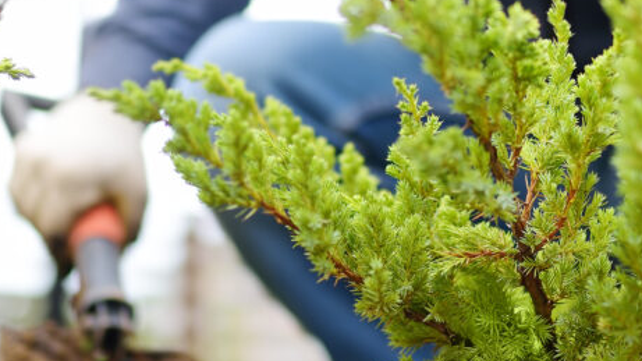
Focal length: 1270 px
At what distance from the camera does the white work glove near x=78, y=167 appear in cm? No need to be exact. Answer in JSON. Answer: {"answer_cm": 97}
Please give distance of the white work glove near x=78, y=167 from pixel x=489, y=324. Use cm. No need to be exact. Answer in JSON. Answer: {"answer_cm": 44}
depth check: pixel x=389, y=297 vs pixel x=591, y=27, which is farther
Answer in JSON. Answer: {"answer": "pixel x=591, y=27"}
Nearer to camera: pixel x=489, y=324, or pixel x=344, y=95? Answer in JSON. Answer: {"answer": "pixel x=489, y=324"}
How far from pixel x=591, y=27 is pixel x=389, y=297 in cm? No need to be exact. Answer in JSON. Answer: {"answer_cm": 54}
